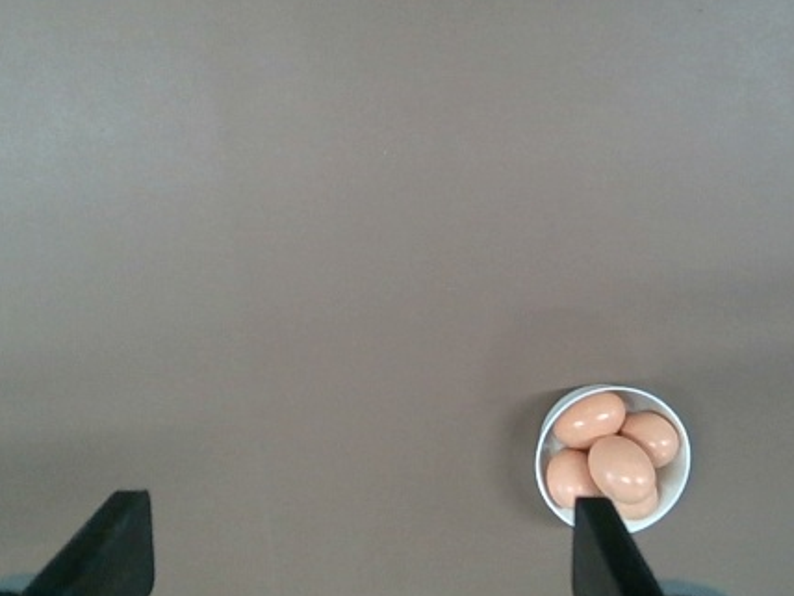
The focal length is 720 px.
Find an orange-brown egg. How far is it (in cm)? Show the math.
Location: (590, 418)
Endpoints: (558, 437), (621, 403)
Size in pixels = √((621 - 558)² + (437 - 403)²) = 72 px
True size ≈ 5.6 cm
Depth = focal length · true size / size in pixels = 720 · 5.6 / 72 = 56.0 cm
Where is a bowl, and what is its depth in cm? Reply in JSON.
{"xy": [674, 478], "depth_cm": 55.2}
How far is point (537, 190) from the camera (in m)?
0.56
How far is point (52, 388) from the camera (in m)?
0.58
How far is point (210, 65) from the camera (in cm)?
55.1
